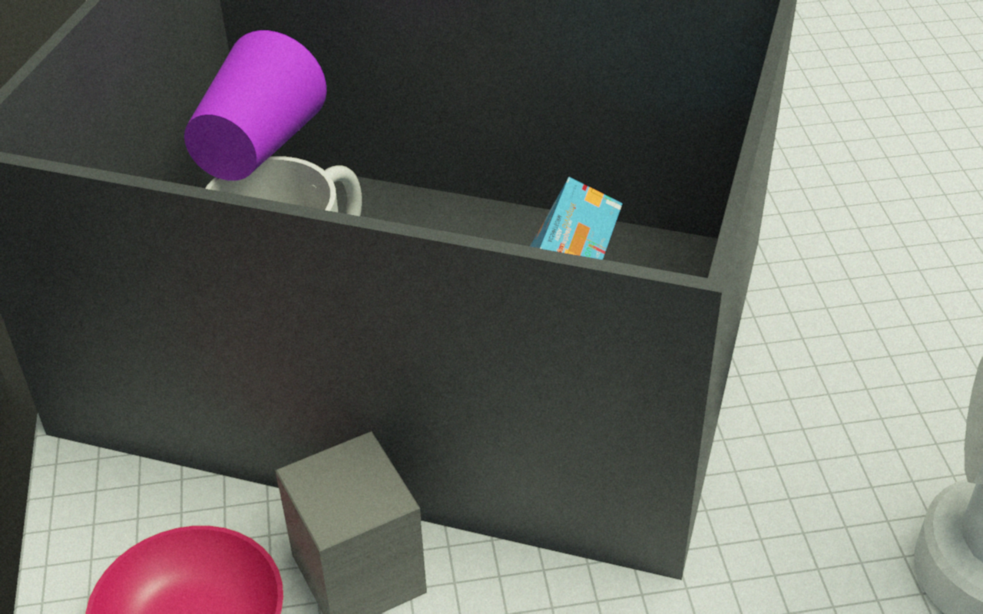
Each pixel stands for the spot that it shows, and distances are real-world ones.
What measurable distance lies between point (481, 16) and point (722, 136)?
0.587ft

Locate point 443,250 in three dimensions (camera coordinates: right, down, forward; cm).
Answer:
(-2.3, -2.6, 62.7)

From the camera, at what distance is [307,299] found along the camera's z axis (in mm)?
678

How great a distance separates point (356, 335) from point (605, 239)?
205mm

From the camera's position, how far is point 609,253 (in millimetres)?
944

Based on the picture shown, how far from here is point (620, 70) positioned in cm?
88.2

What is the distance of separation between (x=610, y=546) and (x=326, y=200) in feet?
0.96

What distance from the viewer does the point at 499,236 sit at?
95.9cm

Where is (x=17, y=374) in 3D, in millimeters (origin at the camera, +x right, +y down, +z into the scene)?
(-662, 94, 1867)

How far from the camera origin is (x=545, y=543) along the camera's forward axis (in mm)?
760

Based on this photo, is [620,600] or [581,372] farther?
[620,600]

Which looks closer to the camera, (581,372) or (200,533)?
(581,372)

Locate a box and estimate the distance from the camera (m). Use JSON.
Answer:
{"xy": [353, 529], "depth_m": 0.681}

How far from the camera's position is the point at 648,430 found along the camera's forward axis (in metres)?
0.67

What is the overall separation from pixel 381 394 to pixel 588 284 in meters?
0.15

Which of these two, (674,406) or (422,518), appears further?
(422,518)

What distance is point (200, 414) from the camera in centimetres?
77.1

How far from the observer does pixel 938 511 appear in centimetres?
73.6
